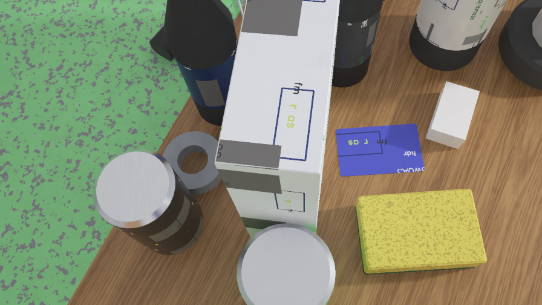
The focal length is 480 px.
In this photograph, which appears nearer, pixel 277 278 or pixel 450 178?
pixel 277 278

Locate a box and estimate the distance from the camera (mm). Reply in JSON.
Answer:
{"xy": [279, 112], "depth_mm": 283}

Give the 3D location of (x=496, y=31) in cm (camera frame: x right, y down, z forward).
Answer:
(25.8, -13.9, 55.2)

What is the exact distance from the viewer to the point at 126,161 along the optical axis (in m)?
0.387

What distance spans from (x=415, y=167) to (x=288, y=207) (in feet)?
0.687

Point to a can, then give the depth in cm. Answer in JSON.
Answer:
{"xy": [148, 201], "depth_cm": 37.3}

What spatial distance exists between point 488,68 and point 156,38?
37.3 centimetres

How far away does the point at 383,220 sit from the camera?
1.463ft

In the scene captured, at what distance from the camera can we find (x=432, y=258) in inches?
16.94

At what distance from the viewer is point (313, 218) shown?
0.357 metres

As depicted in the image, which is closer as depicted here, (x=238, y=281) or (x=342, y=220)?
(x=238, y=281)

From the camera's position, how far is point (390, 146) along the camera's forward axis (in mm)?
507

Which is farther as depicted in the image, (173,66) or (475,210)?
(173,66)

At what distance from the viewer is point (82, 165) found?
1.718ft

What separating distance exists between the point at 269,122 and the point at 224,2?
0.360m

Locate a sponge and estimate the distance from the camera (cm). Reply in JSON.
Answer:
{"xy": [419, 232], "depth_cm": 44.0}

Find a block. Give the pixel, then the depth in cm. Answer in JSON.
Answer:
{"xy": [452, 115], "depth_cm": 49.0}

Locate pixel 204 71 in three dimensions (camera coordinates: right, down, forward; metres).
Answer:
(-0.058, -0.072, 0.426)

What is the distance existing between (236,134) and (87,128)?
0.321m

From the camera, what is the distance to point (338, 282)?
1.506 ft

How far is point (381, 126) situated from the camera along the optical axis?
0.516m
